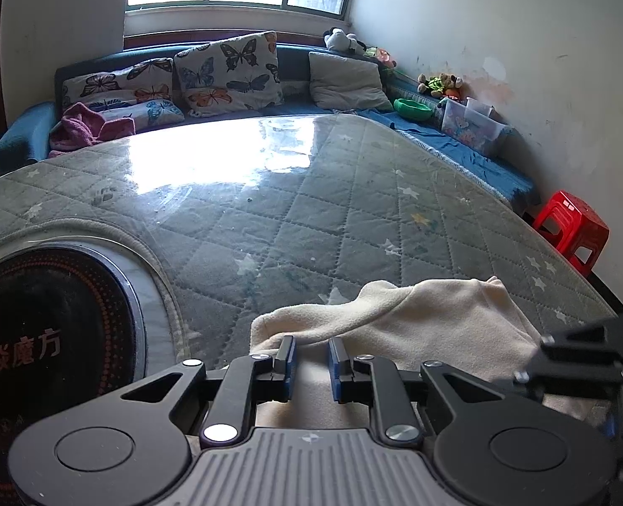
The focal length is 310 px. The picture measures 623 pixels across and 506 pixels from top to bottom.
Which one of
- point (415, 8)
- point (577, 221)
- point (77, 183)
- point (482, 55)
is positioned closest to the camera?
point (77, 183)

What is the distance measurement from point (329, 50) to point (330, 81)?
33.0cm

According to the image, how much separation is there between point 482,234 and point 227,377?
1.124 feet

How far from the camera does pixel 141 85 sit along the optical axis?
4.111 feet

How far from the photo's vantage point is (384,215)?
320 millimetres

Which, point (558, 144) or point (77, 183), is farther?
point (558, 144)

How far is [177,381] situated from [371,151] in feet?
1.469

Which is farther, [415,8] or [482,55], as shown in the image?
[415,8]

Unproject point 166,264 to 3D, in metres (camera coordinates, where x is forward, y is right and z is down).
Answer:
(0.215, -0.108, 0.008)

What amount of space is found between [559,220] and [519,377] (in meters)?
1.530

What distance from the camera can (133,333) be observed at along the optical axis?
173mm

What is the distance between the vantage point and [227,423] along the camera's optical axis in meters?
0.063

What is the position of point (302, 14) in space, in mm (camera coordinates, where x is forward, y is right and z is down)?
(2212, -83, -2175)

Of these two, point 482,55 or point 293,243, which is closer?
point 293,243

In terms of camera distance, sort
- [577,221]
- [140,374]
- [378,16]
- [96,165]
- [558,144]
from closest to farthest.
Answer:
1. [140,374]
2. [96,165]
3. [577,221]
4. [558,144]
5. [378,16]

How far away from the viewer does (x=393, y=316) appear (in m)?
0.184

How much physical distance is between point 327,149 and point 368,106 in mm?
1774

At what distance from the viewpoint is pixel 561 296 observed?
0.277m

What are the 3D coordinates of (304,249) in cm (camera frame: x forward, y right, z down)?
(25.6, -0.5, -0.3)

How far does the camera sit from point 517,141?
1.684 meters

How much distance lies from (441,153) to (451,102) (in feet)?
1.830

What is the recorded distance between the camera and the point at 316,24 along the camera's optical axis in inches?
92.57

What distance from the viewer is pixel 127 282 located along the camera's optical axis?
0.660ft
